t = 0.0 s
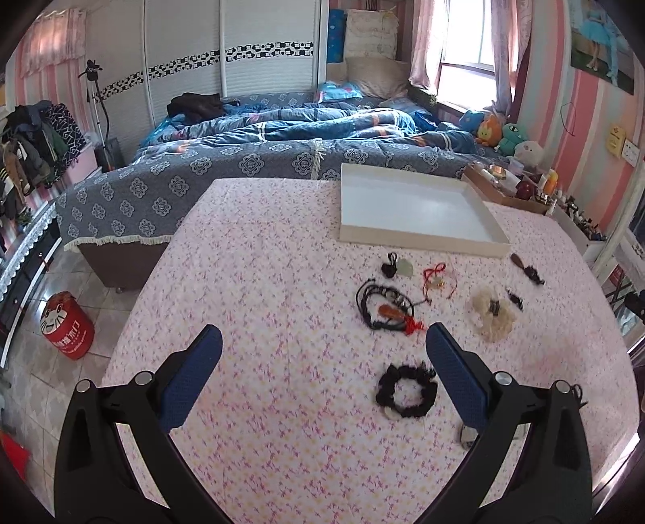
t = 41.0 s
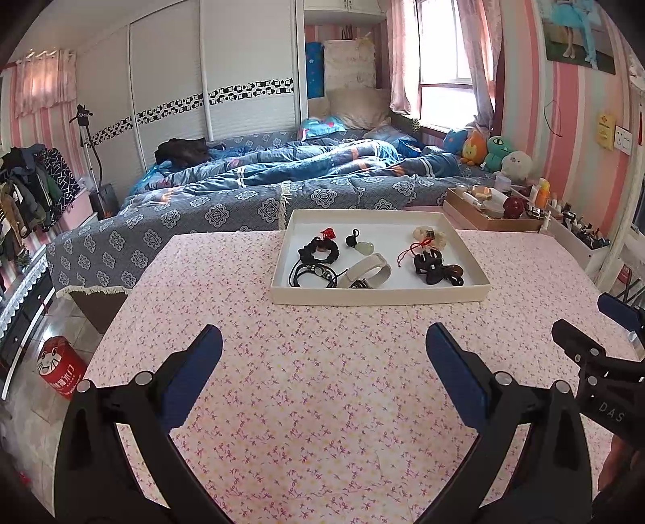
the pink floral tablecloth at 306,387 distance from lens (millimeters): 246
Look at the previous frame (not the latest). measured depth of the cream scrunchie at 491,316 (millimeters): 284
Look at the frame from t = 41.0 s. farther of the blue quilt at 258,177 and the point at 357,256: blue quilt at 258,177
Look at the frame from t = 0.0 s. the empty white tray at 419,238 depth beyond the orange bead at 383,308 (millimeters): 69
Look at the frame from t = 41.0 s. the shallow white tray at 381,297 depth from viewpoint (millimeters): 328
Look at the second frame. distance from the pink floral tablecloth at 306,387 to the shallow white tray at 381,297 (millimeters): 155
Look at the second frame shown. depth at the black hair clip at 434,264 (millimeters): 369
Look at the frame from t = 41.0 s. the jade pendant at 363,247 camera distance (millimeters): 443
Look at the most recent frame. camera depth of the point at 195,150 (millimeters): 1863
